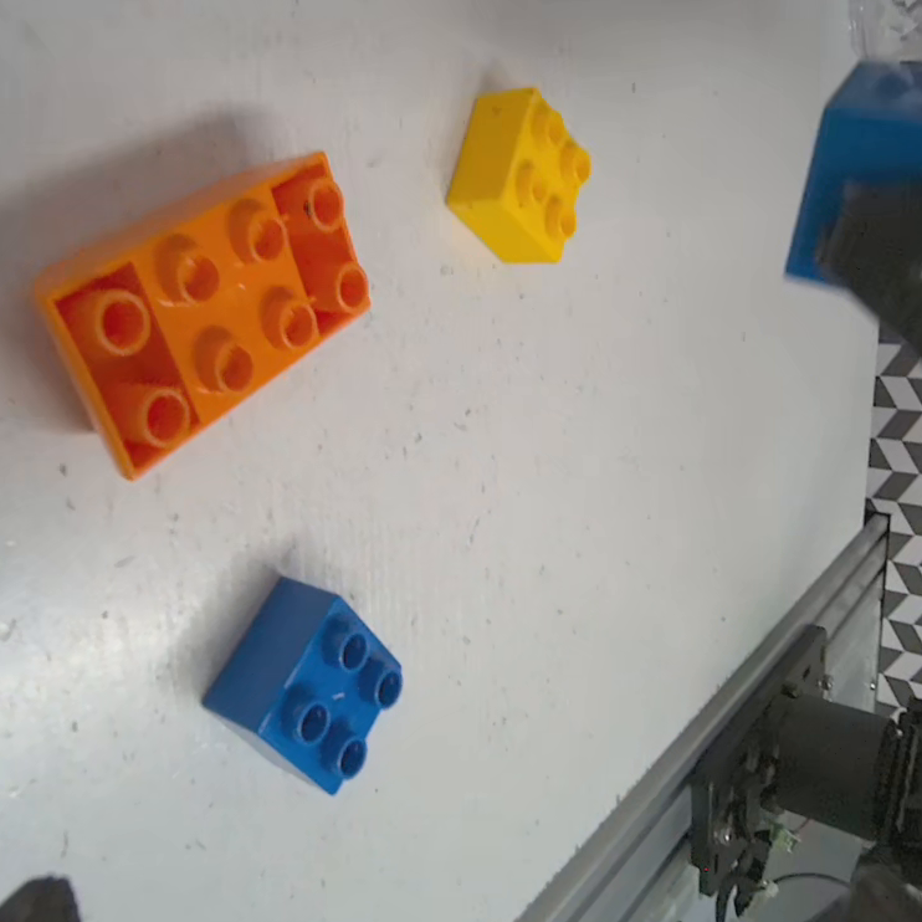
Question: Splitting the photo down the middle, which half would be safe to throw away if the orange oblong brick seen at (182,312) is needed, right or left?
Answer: right

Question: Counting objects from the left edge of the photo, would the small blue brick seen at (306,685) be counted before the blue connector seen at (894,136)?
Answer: yes

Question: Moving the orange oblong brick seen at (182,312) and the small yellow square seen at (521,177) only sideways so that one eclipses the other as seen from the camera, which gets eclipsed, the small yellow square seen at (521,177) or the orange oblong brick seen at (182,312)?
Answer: the small yellow square

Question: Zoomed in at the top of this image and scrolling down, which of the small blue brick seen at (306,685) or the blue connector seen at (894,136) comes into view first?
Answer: the blue connector

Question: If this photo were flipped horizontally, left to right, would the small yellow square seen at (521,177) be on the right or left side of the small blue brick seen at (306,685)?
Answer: left

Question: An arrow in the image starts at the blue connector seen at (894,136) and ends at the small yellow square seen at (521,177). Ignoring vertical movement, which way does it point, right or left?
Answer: left

